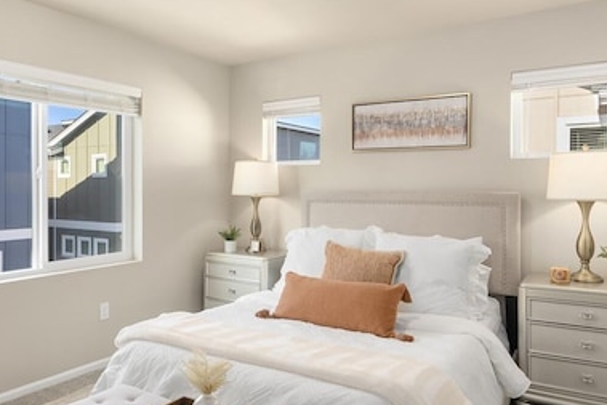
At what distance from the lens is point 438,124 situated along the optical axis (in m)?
4.08

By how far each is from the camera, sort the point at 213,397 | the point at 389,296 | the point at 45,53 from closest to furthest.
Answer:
1. the point at 213,397
2. the point at 389,296
3. the point at 45,53

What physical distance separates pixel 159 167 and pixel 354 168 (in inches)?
60.7

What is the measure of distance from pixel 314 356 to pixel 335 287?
27.0 inches

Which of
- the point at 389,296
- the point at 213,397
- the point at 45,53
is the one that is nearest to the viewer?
the point at 213,397

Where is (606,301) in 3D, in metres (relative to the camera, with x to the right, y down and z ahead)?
(1.61, 0.54, 3.04)

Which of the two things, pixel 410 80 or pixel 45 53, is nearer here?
pixel 45 53

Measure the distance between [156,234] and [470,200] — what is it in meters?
2.34

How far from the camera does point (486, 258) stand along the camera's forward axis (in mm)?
3391

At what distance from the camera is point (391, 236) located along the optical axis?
344 centimetres

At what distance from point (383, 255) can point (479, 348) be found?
75 centimetres

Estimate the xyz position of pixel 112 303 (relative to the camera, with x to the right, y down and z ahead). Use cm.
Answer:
(-141, 75, 392)

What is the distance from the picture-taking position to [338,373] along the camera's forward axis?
2036mm

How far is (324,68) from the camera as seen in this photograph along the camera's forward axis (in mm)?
4580

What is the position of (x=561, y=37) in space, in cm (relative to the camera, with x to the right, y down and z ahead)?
(161, -102, 371)

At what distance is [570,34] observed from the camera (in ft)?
12.1

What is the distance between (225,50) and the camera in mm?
4529

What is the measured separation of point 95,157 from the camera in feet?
13.2

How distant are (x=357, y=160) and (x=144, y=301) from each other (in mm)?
2006

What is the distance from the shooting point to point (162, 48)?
14.3 ft

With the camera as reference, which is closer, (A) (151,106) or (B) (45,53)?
(B) (45,53)

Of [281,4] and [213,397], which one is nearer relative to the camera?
[213,397]

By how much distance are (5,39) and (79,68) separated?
513mm
